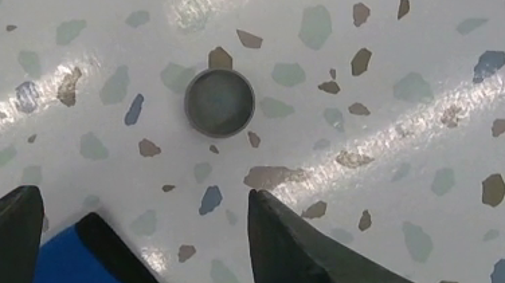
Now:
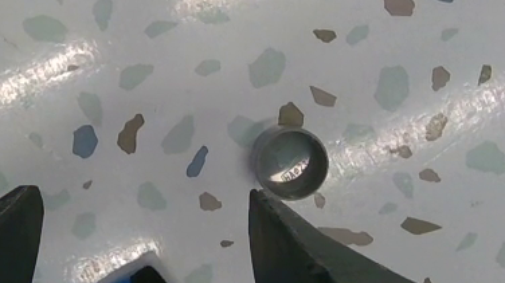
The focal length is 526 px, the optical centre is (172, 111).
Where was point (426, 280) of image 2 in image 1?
[365, 213]
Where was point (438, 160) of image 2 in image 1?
[366, 93]
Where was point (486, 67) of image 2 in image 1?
[404, 1]
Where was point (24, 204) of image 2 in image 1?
on the gripper
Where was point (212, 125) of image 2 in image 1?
[146, 73]
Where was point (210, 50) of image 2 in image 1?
[138, 2]
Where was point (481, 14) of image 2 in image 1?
out of view
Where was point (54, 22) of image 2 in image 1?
out of view
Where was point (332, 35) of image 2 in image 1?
out of view
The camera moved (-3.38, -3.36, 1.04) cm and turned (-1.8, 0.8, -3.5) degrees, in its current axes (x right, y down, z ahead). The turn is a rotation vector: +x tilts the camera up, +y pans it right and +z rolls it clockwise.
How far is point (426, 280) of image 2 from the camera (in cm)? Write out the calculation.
In image 1: (365, 213)
Lens distortion: small
Corrected for the turn = (365, 213) rotated by (1.8, -0.8, 3.5) degrees = (350, 207)
Shift in x = 350 - 426 = -76 px
Pixels from centre = 350 - 172 = 178 px
Depth = (focal length * move right - pixels from centre * move ahead) / shift = (526 * (-3.38) - 178 * 1.04) / (-76) = (-1777.88 - 185.12) / (-76) = -1963 / (-76) = 25.8 cm
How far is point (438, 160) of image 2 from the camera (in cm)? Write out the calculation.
In image 1: (366, 93)
Lens distortion: small
Corrected for the turn = (366, 93) rotated by (1.8, -0.8, 3.5) degrees = (359, 88)
Shift in x = 359 - 438 = -79 px
Pixels from centre = 359 - 172 = 187 px
Depth = (focal length * move right - pixels from centre * move ahead) / shift = (526 * (-3.38) - 187 * 1.04) / (-79) = (-1777.88 - 194.48) / (-79) = -1972.36 / (-79) = 25.0 cm
